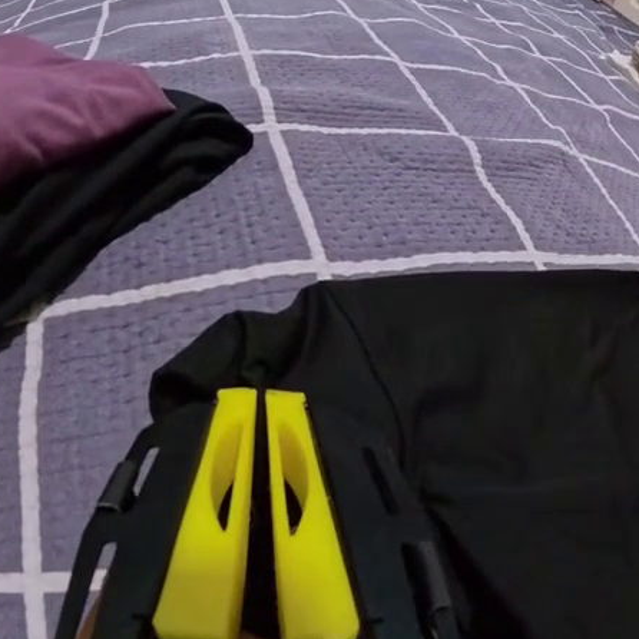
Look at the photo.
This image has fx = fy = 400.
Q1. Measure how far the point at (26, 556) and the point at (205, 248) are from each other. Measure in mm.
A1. 200mm

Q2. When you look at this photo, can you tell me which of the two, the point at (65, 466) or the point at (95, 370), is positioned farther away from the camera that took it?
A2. The point at (95, 370)

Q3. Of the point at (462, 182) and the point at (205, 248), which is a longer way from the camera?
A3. The point at (462, 182)

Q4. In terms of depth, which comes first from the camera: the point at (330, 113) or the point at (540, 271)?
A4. The point at (540, 271)

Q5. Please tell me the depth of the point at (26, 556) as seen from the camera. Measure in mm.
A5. 132mm

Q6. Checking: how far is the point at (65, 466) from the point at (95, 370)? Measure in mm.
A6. 54mm

